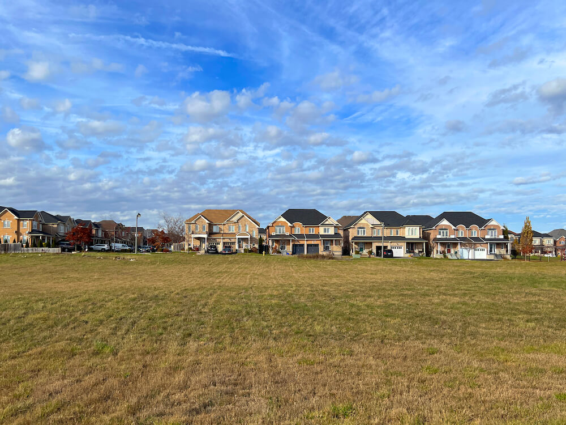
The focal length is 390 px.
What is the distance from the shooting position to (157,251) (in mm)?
72062

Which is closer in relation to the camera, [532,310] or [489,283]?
[532,310]

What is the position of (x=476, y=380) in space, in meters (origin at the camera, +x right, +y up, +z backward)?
(3.82, -3.31, -7.70)

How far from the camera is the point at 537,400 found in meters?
6.56

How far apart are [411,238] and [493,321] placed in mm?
62878

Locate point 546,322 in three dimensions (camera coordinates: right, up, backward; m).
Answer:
(9.37, -3.91, -13.88)

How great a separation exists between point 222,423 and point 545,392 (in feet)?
18.6

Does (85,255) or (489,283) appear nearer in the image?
(489,283)

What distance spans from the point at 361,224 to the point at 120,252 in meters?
45.0

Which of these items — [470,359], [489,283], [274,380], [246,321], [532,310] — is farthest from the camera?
[489,283]

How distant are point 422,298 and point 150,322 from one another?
12.8 metres

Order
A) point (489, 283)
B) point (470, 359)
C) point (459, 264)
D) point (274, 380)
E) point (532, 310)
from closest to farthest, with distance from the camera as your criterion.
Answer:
point (274, 380) < point (470, 359) < point (532, 310) < point (489, 283) < point (459, 264)

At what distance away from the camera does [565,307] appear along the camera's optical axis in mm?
17141

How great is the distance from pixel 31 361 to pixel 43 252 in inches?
2281

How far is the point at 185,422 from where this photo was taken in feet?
19.4

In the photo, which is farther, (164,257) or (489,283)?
(164,257)

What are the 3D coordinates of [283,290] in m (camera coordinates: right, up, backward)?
(0.05, -4.28, -21.31)

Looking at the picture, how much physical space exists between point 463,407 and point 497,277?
1109 inches

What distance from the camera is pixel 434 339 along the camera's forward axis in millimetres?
11461

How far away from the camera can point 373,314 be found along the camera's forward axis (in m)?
15.0

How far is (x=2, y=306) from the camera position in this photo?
50.7ft

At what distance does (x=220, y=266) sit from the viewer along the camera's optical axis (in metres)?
41.3

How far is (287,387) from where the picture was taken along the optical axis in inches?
293
